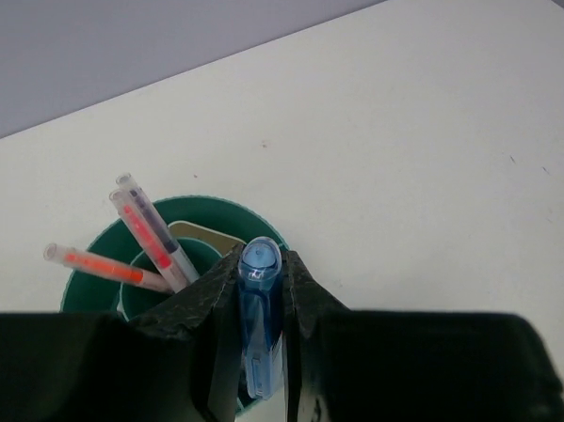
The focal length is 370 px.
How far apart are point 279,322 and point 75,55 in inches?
14.83

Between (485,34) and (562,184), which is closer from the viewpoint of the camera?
(562,184)

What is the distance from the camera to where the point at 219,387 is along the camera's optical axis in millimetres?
91

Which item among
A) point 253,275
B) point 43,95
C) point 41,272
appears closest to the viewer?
point 253,275

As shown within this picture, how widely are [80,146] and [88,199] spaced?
0.07 meters

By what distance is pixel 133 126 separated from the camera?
41.0 cm

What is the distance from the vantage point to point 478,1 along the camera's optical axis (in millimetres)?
562

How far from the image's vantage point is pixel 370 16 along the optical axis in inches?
20.89

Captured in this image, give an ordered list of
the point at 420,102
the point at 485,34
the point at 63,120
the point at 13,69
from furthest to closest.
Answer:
the point at 485,34
the point at 420,102
the point at 63,120
the point at 13,69

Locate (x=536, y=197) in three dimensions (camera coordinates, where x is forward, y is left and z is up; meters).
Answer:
(0.392, -0.271, 0.014)

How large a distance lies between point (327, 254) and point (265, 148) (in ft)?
0.45

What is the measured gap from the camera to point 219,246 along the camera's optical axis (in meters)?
0.28

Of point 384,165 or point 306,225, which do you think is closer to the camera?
point 306,225

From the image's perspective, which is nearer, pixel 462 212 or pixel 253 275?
pixel 253 275

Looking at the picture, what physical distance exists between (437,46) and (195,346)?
555 mm

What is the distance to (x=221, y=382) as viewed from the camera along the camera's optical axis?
9.4 centimetres

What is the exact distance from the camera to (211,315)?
0.265ft

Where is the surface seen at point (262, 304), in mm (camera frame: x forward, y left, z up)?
(116, 6, -29)

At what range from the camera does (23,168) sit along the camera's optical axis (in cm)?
37.6

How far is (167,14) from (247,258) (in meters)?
0.37

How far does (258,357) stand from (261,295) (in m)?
0.03

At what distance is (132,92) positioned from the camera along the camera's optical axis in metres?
0.43

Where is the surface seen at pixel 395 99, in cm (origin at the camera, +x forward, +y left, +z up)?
(45.2, -13.9, 13.6)
